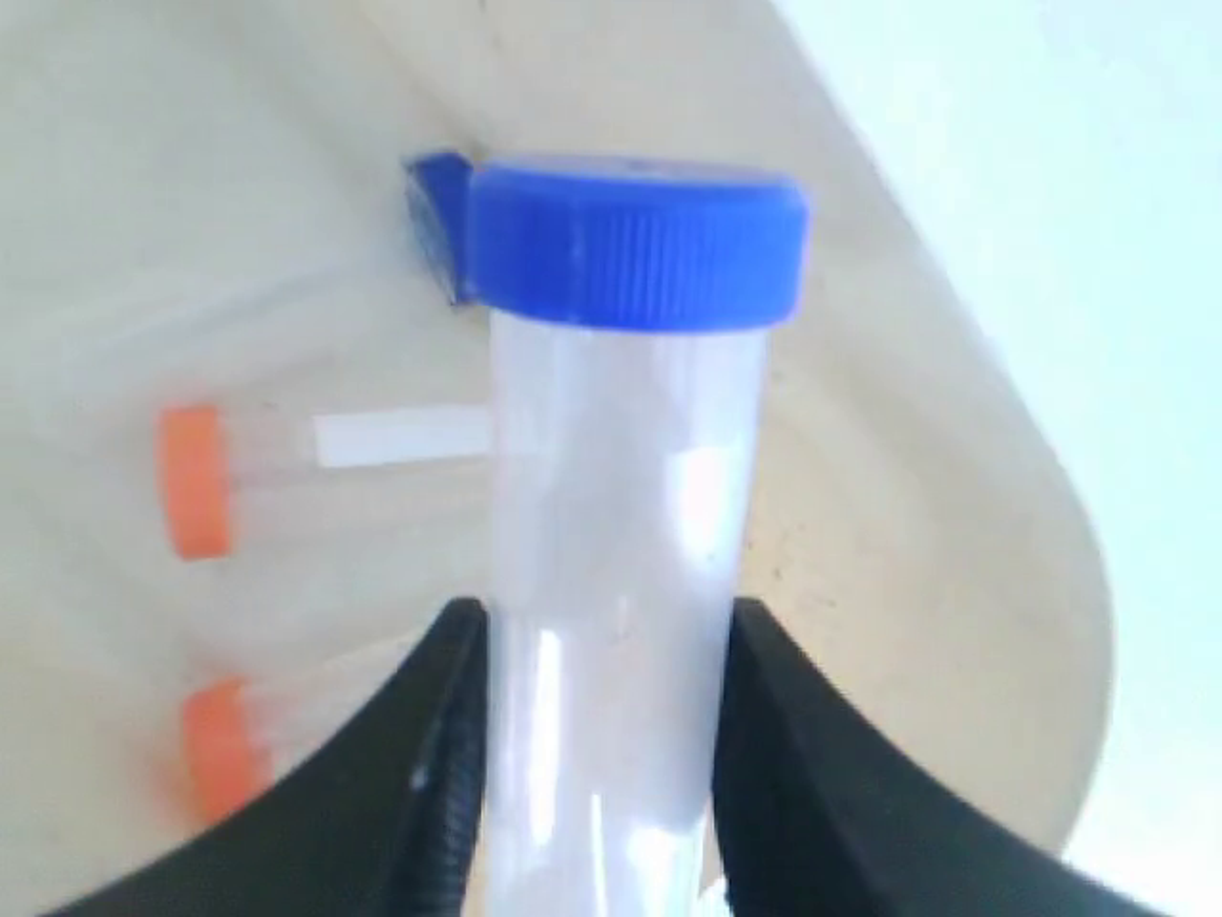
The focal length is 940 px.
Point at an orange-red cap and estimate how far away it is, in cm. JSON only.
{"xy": [193, 463], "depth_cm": 23.2}
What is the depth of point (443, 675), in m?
0.090
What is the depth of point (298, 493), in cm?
24.0
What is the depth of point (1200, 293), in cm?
31.5
